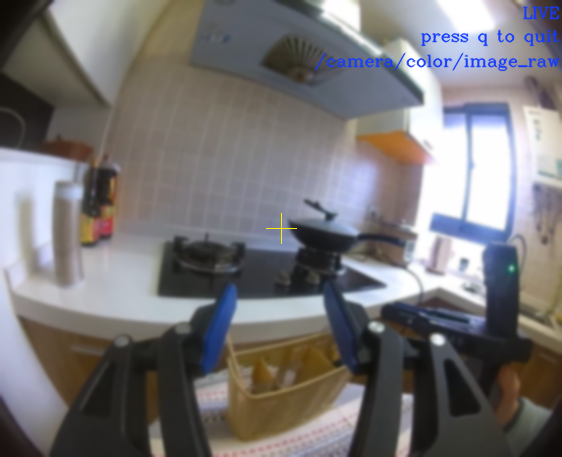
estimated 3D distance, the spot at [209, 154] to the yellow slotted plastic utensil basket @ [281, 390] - 856 millimeters.
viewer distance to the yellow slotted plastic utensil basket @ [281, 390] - 185 millimeters.
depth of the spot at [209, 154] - 817 millimeters.
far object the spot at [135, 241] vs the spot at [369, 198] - The spot at [369, 198].
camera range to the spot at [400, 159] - 1286 millimeters.
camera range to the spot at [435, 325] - 145 millimeters.
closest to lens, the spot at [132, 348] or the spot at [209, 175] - The spot at [132, 348].
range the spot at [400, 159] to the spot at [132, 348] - 1624 millimeters.
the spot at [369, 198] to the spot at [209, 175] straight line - 969 millimeters.
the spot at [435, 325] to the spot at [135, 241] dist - 834 millimeters.
